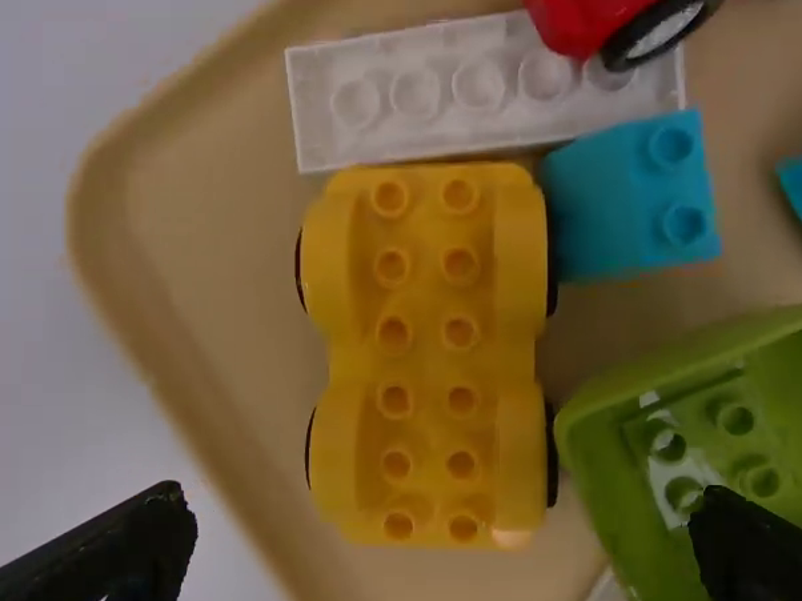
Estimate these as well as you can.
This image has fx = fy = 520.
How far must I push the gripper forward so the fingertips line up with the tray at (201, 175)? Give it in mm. About 86 mm.
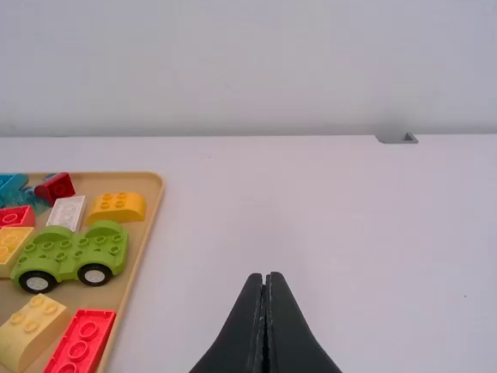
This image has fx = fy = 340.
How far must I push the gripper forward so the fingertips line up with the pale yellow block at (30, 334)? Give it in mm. About 100 mm.
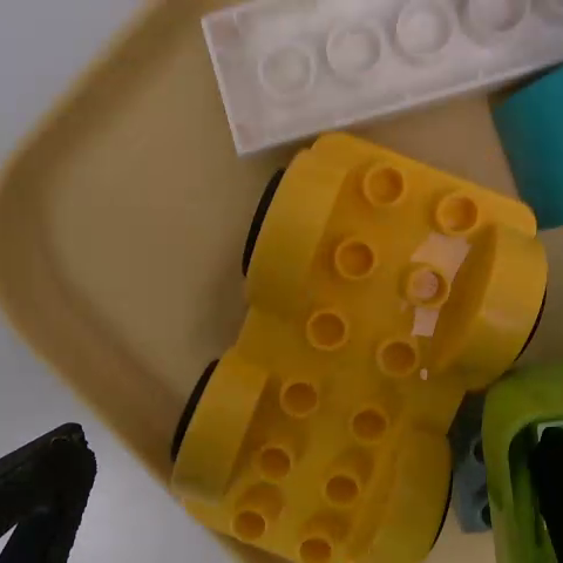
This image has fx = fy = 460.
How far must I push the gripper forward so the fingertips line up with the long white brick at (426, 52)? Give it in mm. About 48 mm.
